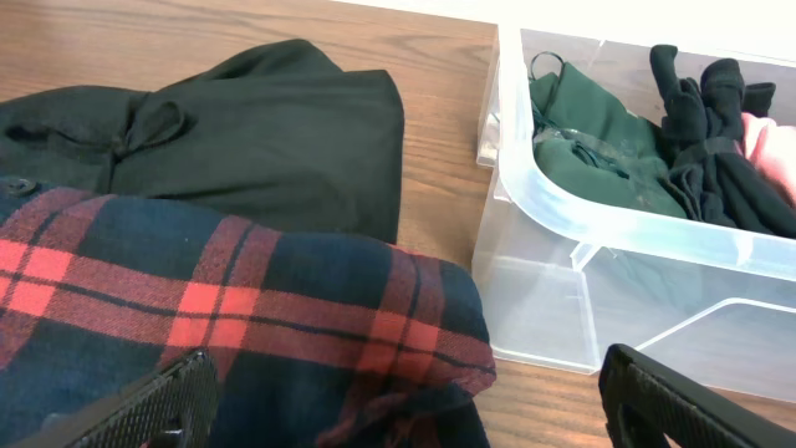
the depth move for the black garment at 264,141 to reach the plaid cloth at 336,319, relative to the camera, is closer
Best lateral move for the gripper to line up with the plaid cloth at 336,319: left.
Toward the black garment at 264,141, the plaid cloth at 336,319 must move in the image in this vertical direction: up.
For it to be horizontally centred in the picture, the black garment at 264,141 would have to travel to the right.
